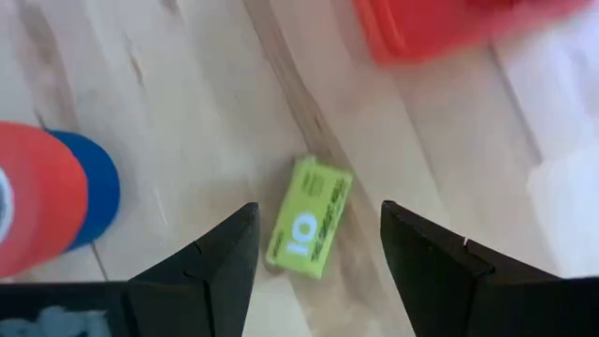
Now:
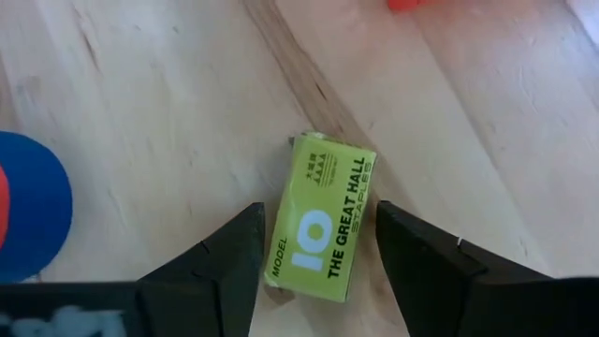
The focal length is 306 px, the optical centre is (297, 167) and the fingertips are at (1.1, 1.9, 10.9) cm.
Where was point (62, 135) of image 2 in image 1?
[112, 136]
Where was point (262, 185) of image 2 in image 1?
[266, 189]
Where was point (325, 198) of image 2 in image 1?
[313, 205]
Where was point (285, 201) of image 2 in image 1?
[285, 205]
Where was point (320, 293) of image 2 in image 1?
[305, 271]
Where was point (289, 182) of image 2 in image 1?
[289, 192]
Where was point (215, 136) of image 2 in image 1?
[234, 148]
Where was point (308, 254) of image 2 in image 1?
[298, 243]
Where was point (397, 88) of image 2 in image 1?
[375, 126]
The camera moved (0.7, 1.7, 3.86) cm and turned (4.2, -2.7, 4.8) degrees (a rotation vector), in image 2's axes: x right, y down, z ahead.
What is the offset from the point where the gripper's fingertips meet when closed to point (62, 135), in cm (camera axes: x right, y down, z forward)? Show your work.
In image 1: (112, 136)
Lens distortion: small
Without the rotation = (112, 136) rotated by (-4.2, 2.7, -4.8) degrees = (131, 174)
Shift in x = 131 - 62 = 69 px
Pixels from centre = 131 - 297 = -166 px
Depth = (focal length * move right - pixels from centre * move ahead) / shift = (306 * 0.7 - (-166) * 3.86) / 69 = (214.2 - (-640.76)) / 69 = 854.96 / 69 = 12.4 cm
Right of the camera ≈ -9.7 cm
Down from the camera ≈ -1.3 cm
Offset = (right, down, depth) - fingertips = (-9.7, -1.3, 12.4) - (1.1, 1.9, 10.9) = (-10.8, -3.2, 1.5) cm
Between the fingers? no
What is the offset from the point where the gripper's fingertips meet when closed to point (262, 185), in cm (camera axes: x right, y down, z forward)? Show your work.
In image 1: (266, 189)
Lens distortion: small
Without the rotation = (266, 189) rotated by (-4.2, 2.7, -4.8) degrees = (283, 214)
Shift in y = 214 - 185 = 29 px
Pixels from centre = 214 - 167 = 47 px
Depth = (focal length * move down - pixels from centre * move ahead) / shift = (306 * 1.7 - 47 * 3.86) / 29 = (520.2 - 181.42) / 29 = 338.78 / 29 = 11.7 cm
Right of the camera = (x - centre x) * depth / focal length = (262 - 297) * 11.7 / 306 = -1.3 cm
Down from the camera = (y - centre y) * depth / focal length = (185 - 167) * 11.7 / 306 = 0.7 cm
Offset = (right, down, depth) - fingertips = (-1.3, 0.7, 11.7) - (1.1, 1.9, 10.9) = (-2.4, -1.2, 0.8) cm
Between the fingers? maybe
